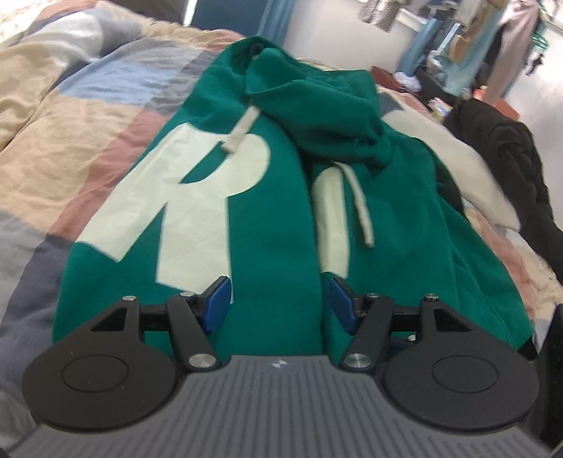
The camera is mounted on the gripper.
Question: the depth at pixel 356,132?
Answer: 30.1 cm

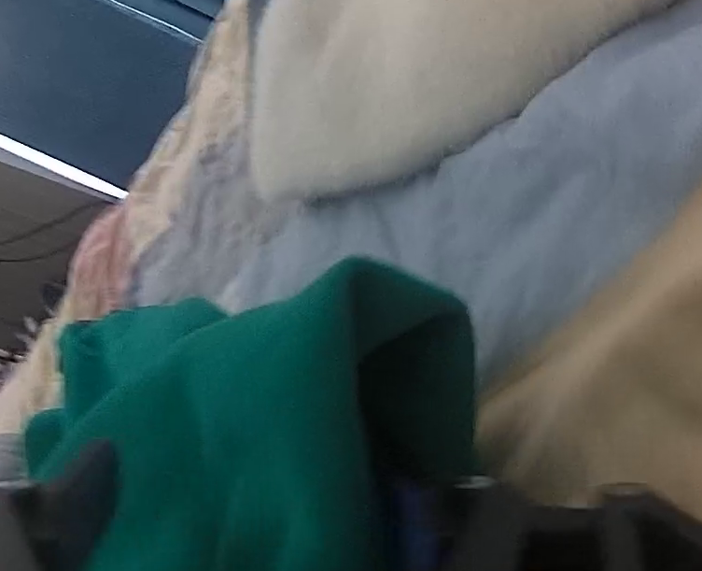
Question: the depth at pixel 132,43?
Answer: 118.9 cm

